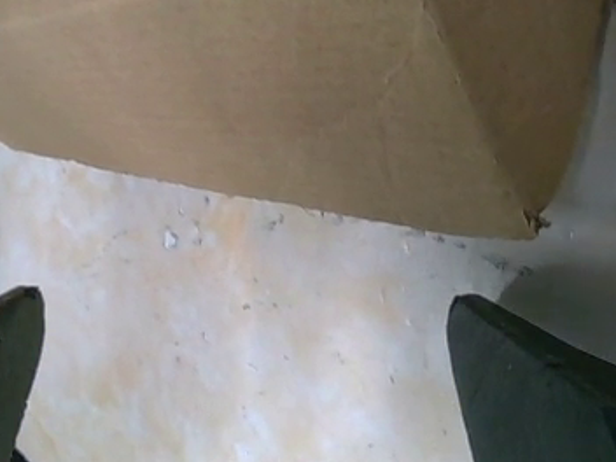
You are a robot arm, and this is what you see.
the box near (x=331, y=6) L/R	Right
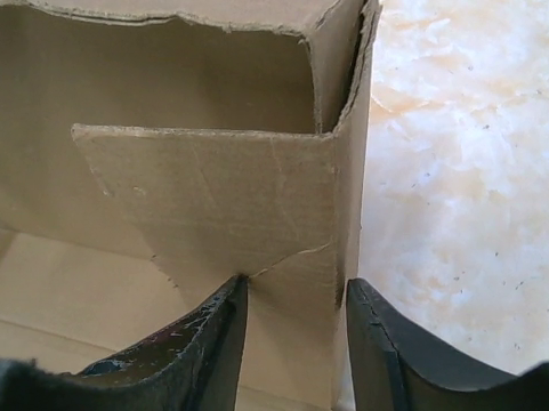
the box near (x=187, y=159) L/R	Left
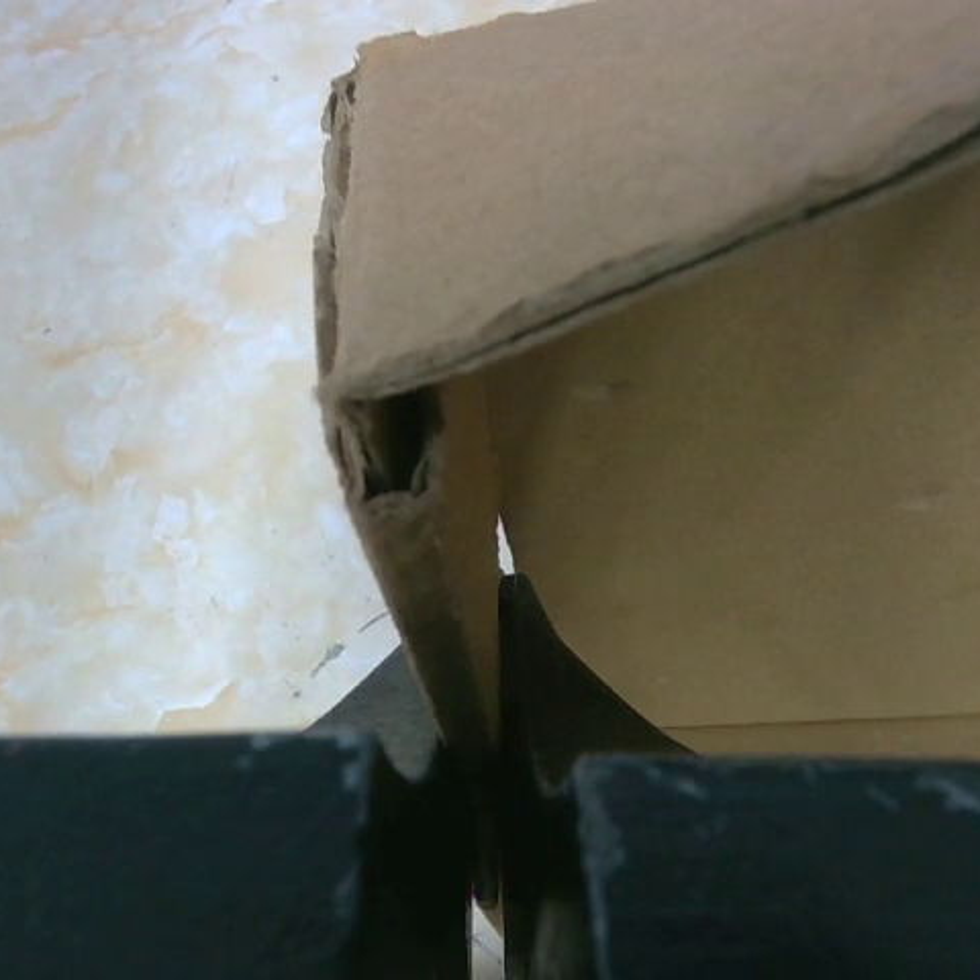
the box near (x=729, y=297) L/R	Right
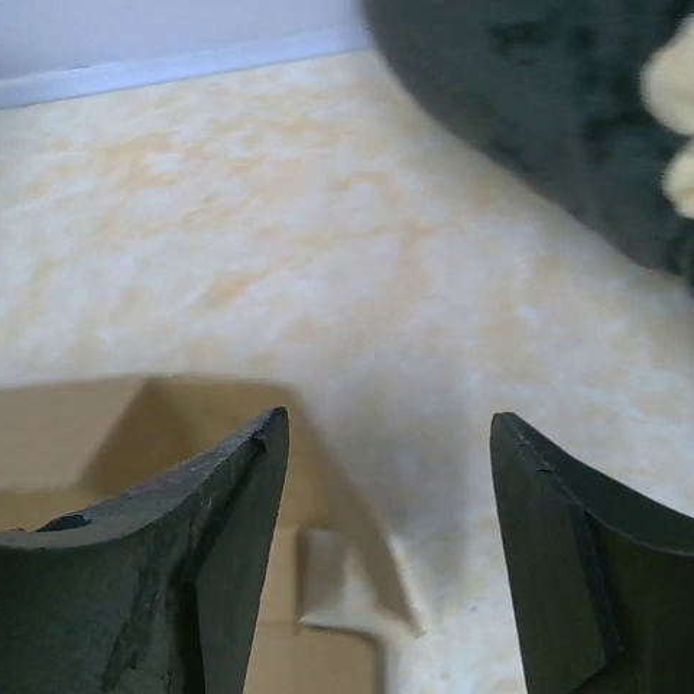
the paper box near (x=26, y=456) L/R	Left
